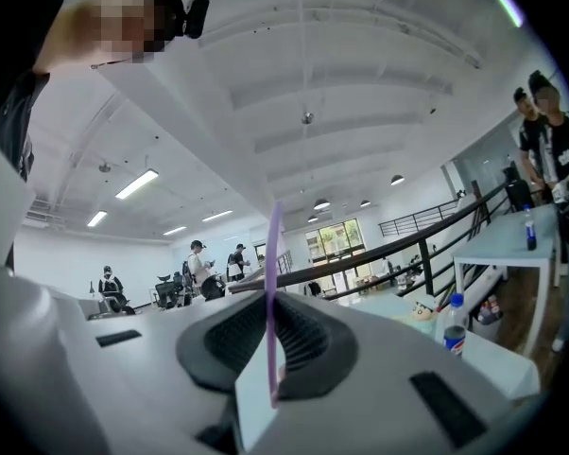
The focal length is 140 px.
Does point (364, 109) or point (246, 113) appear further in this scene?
point (364, 109)

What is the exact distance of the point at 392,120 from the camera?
114.06 inches

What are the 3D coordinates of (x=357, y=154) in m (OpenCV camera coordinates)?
(2.539, -2.469, 4.319)

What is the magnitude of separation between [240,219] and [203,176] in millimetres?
2533

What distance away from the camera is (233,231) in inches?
222.56

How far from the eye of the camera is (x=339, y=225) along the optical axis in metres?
6.851

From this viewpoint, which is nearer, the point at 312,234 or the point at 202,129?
the point at 202,129

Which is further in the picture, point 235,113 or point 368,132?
point 368,132

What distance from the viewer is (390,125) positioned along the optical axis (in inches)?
120.19

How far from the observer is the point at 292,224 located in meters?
6.937

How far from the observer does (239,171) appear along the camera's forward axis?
157.7cm

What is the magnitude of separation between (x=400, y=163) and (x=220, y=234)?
8098 mm

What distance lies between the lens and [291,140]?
3105 mm

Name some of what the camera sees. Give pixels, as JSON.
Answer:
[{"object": "straw", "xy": [273, 286]}]

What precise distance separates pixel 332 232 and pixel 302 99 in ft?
18.855

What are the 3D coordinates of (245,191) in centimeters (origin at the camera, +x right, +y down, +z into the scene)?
(-58.0, -53.4, 203.1)

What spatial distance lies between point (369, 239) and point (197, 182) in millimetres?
7445

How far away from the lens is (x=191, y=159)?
268.9 centimetres
